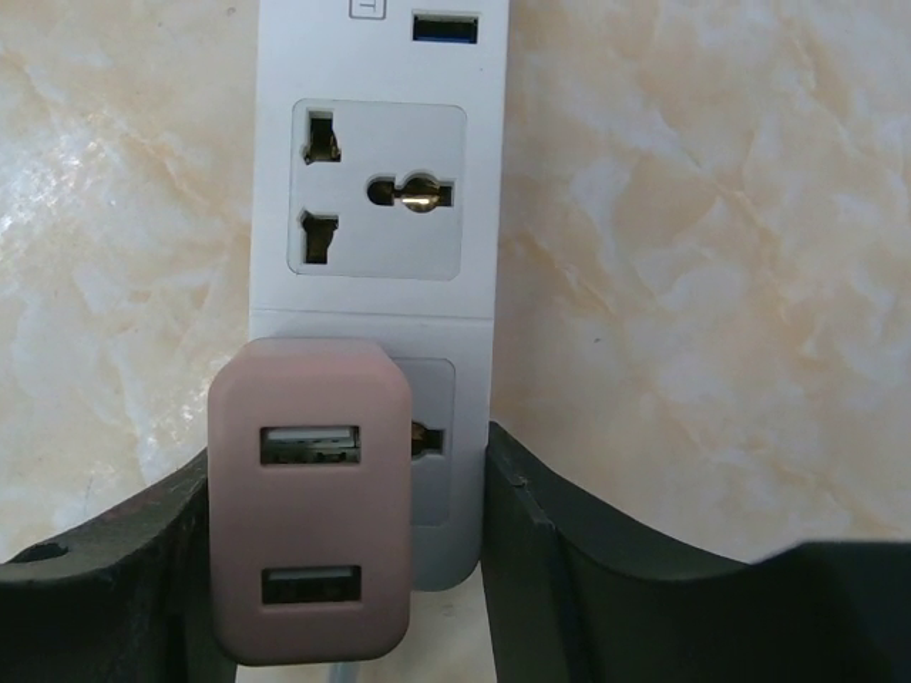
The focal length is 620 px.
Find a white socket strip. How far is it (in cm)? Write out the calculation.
Location: (383, 70)
Edges: (251, 287), (494, 296)
Apparent size = sqrt((494 - 251)^2 + (296 - 287)^2) = 243 px
Actual size ≈ 4.7 cm
Distance = focal length * actual size / apparent size = 620 * 4.7 / 243 = 12.0 cm
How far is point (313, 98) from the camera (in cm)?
11.6
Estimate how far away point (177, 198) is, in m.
0.15
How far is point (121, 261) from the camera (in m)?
0.15
